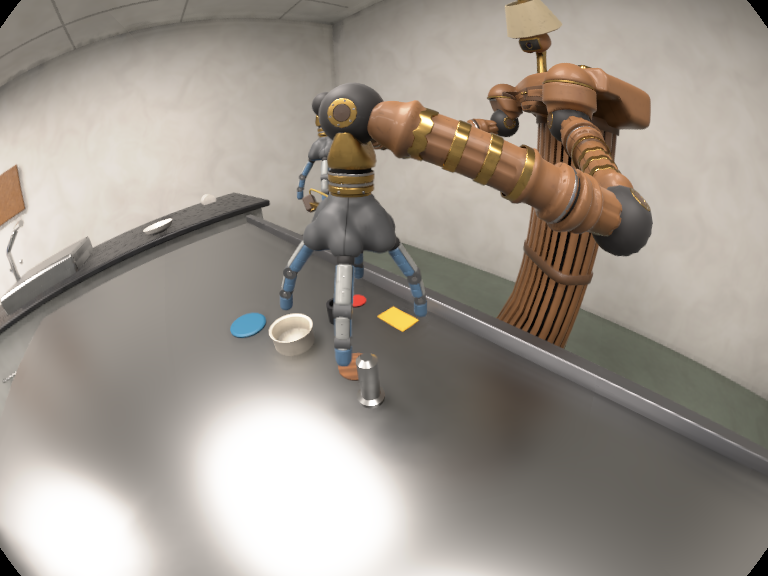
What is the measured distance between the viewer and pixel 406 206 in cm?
321.3

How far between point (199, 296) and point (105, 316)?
1.668 ft

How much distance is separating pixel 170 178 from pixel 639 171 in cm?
429.1

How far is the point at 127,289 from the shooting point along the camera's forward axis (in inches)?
36.32

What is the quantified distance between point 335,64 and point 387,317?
3.943 m

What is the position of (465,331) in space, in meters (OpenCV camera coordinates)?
(0.195, 0.104, 0.644)

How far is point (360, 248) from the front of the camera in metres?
0.328

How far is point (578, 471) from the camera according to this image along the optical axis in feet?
1.008

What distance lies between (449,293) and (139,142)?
11.559 ft

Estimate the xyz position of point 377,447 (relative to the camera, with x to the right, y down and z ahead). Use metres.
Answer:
(-0.011, 0.258, 0.403)

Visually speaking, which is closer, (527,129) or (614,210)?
(614,210)

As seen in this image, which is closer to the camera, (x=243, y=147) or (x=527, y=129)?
(x=527, y=129)

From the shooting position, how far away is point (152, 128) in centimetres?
185.0

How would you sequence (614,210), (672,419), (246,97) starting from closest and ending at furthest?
(614,210)
(672,419)
(246,97)

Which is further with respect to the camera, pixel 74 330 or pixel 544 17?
pixel 74 330

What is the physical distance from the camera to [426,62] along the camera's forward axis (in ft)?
7.070

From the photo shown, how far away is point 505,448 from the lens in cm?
37.7

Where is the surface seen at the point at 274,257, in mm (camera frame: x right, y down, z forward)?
(-448, -125, 1080)

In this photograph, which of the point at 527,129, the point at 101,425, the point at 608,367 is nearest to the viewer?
the point at 101,425

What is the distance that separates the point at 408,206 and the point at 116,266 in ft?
9.758

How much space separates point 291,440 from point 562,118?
934 mm

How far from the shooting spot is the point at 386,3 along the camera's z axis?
2.003 m

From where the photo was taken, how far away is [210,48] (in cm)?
184.5
